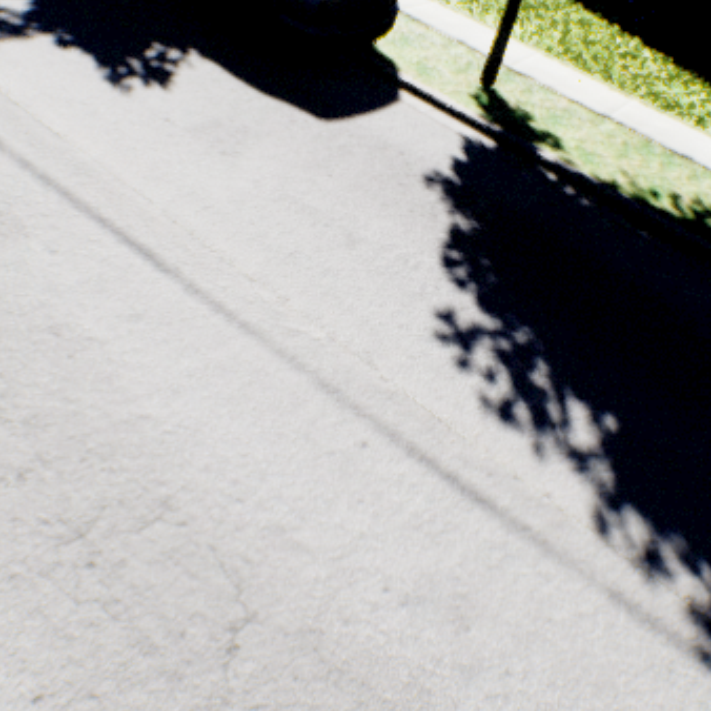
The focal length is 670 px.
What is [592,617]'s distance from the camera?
442 centimetres

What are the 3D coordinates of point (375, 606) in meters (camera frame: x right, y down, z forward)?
(0.14, 1.43, 4.22)

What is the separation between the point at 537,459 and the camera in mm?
5138

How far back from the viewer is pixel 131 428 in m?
4.67

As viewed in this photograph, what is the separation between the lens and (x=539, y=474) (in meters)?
5.05

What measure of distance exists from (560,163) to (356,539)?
18.9ft

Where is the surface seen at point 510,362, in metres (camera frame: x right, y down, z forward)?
(1.34, 0.03, 5.75)

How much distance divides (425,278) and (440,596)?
2.91 metres

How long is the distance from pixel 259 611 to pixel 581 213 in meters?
5.71

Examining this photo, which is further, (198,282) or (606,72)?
(606,72)

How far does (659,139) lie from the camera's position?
9.28 meters

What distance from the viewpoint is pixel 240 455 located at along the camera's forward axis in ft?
15.4

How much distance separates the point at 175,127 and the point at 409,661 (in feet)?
18.5

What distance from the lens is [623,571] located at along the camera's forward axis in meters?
4.67

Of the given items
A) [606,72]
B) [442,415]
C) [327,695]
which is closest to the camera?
[327,695]

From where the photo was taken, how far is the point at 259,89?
8.05 m

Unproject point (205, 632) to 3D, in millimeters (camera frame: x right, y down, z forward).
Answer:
(-786, 1442, 3965)

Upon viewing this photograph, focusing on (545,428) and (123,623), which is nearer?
(123,623)

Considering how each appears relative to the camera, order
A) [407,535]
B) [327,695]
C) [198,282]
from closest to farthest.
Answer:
[327,695] < [407,535] < [198,282]

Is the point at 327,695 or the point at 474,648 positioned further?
the point at 474,648

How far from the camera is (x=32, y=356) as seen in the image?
16.0 feet

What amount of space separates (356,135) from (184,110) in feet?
6.51

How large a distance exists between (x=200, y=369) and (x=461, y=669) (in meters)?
2.60
